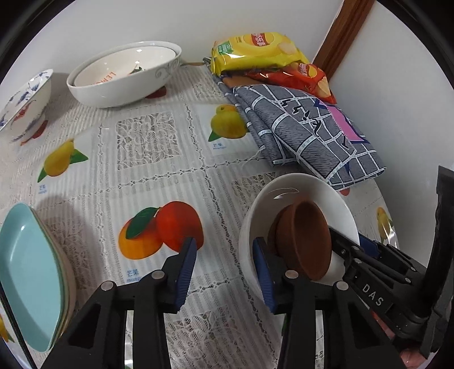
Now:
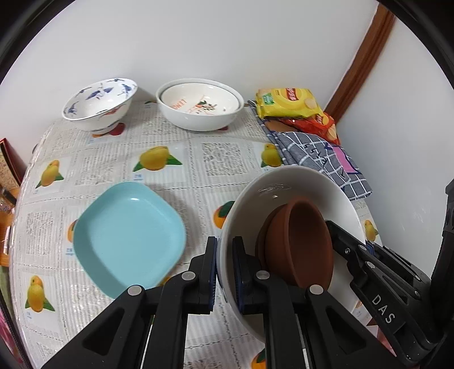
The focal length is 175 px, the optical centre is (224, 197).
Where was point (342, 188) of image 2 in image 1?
[345, 164]
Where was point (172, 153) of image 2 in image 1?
[77, 145]
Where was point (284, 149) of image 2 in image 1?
[247, 109]
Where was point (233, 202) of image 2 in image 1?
[151, 210]
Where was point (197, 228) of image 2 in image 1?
[98, 260]
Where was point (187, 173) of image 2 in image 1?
[92, 171]
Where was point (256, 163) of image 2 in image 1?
[201, 136]
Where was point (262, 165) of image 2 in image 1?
[212, 138]
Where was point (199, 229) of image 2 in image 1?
[100, 260]
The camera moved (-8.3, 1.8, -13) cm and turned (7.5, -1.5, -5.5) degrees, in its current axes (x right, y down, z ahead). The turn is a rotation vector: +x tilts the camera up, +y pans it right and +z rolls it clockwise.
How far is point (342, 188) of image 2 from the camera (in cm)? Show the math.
Match in image 1: (345, 164)
Lens distortion: too large to triangulate
Depth ≈ 35.9 cm
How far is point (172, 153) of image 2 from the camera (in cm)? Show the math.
Match in image 1: (77, 145)
Lens distortion: too large to triangulate
Depth ≈ 30.5 cm
